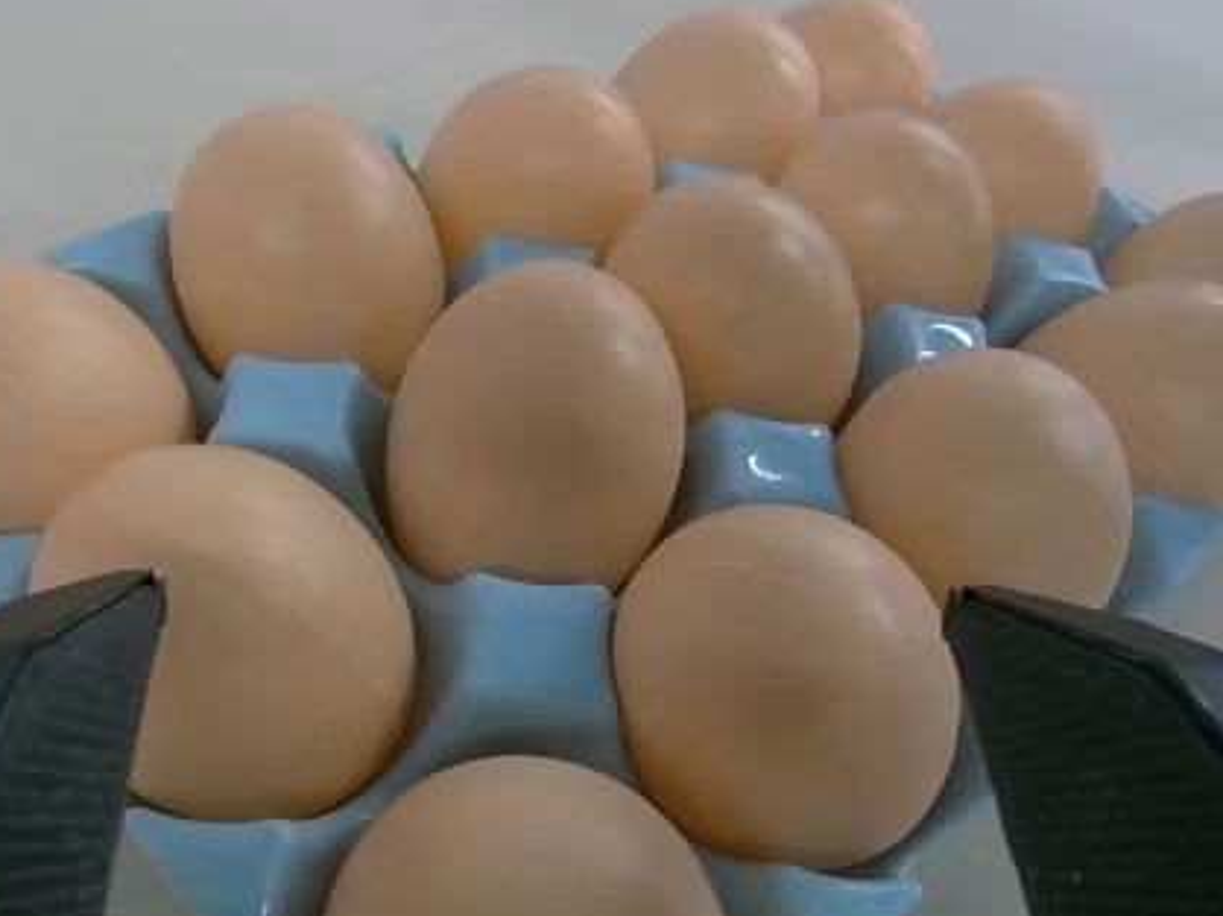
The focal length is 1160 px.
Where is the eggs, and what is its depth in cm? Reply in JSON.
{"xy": [531, 417], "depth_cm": 13.6}
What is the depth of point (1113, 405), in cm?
16.3
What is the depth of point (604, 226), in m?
0.17
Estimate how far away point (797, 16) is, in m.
0.23
